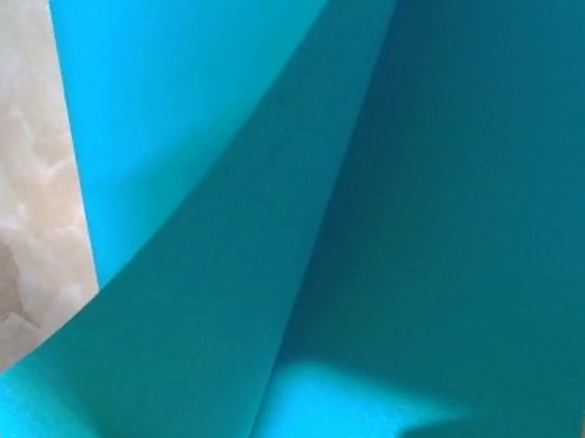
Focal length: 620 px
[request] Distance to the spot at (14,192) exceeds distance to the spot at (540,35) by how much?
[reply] Approx. 9.0 cm.
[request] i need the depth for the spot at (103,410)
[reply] Approx. 8.7 cm.
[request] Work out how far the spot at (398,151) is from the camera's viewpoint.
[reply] Approx. 7.8 cm.
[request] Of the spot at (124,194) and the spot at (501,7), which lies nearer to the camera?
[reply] The spot at (501,7).
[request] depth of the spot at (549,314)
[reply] Approx. 7.0 cm.
